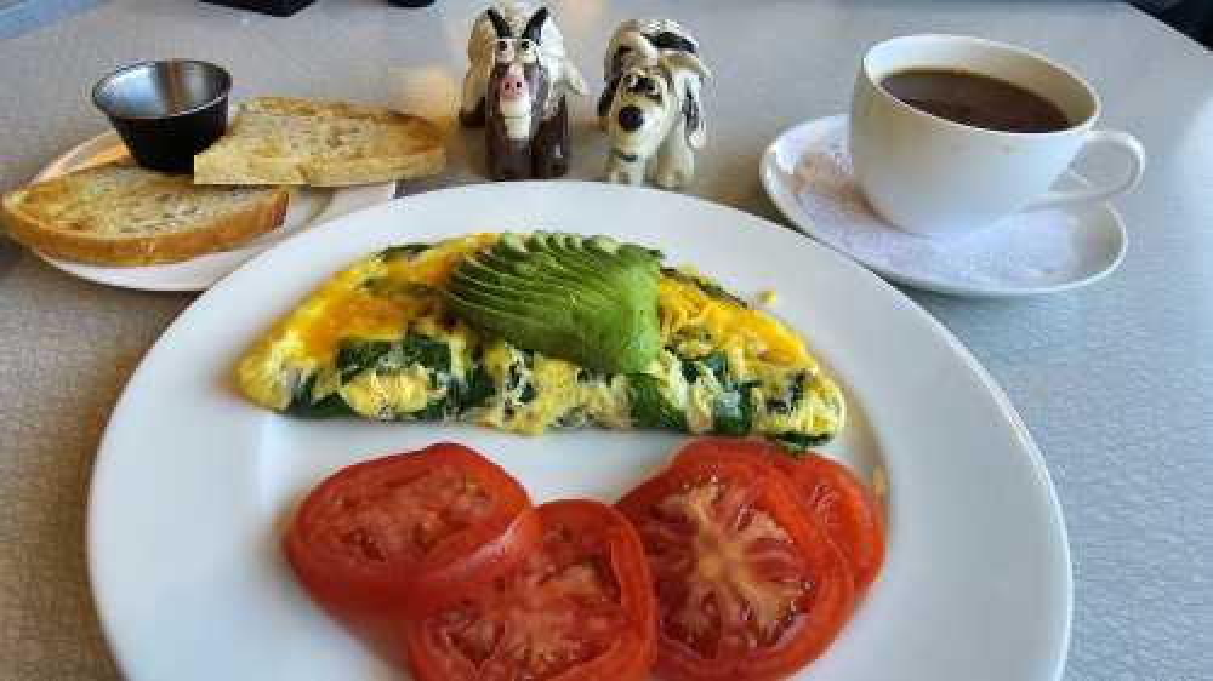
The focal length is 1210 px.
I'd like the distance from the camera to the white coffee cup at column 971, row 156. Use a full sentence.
The camera sees the white coffee cup at column 971, row 156 at a depth of 44.9 centimeters.
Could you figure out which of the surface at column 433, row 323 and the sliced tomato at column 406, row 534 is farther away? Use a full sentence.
When the surface at column 433, row 323 and the sliced tomato at column 406, row 534 are compared by camera distance, the farther is the surface at column 433, row 323.
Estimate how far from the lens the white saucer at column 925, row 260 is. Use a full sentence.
The distance between the camera and the white saucer at column 925, row 260 comes out to 47.6 centimeters.
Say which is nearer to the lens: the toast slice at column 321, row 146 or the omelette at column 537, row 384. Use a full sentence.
Depth-wise, of the toast slice at column 321, row 146 and the omelette at column 537, row 384, the nearer is the omelette.
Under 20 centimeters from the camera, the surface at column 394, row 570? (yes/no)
no
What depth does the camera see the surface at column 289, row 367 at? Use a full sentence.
Along the camera's viewing axis, the surface at column 289, row 367 is 38.5 centimeters out.
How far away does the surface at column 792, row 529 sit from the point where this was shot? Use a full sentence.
The camera sees the surface at column 792, row 529 at a depth of 34.6 centimeters.
